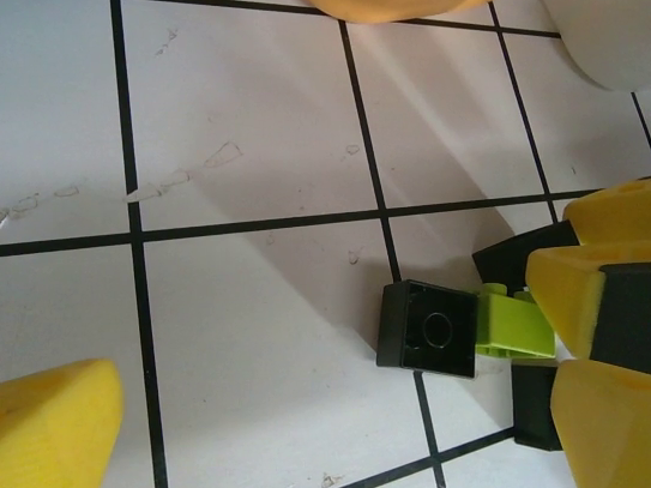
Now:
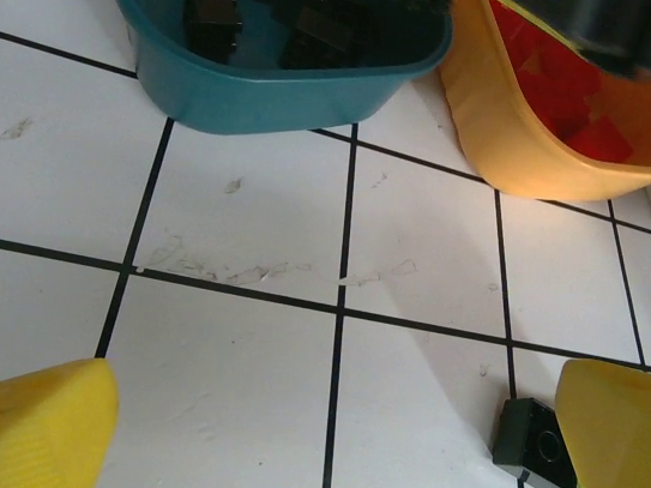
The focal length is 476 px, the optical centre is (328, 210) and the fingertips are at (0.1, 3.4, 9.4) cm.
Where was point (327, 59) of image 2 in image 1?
out of view
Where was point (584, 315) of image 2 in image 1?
[473, 155]
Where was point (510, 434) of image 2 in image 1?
[390, 328]
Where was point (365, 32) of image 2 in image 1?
out of view
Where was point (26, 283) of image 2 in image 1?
out of view
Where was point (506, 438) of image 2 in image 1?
[387, 332]
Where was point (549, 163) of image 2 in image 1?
out of view
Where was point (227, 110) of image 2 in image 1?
out of view
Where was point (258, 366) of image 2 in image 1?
[21, 348]
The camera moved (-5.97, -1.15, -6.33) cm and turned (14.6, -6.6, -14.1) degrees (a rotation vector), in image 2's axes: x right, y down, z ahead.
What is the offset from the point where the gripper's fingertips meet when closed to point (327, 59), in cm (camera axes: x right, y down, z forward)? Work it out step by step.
Match in image 1: out of view, so can't triangulate
Depth by eye: about 26.0 cm
Right of the camera = (x - centre x) * depth / focal length = (327 - 328) * 26.0 / 476 = -0.1 cm
Down from the camera = (y - centre y) * depth / focal length = (59 - 210) * 26.0 / 476 = -8.2 cm
From the fingertips = (right, down, depth) - fingertips = (-0.1, -8.2, 26.0) - (0.1, 3.4, 9.4) = (-0.2, -11.6, 16.6) cm
Between the fingers? no
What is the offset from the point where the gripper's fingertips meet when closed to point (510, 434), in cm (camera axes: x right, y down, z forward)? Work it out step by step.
Match in image 1: (390, 328)
Lens distortion: small
Without the rotation = (390, 328) rotated by (-14.6, 6.6, 14.1) degrees = (405, 493)
Shift in x = 405 - 510 = -105 px
Pixels from centre = 405 - 328 = 77 px
Depth = (focal length * move right - pixels from centre * move ahead) / shift = (476 * (-5.97) - 77 * (-6.33)) / (-105) = (-2841.72 - (-487.41)) / (-105) = -2354.31 / (-105) = 22.4 cm
Right of the camera: about 8.6 cm
Down from the camera: about 10.7 cm
From the fingertips = (right, down, depth) - fingertips = (8.6, 10.7, 22.4) - (0.1, 3.4, 9.4) = (8.5, 7.3, 13.0) cm
Between the fingers? no
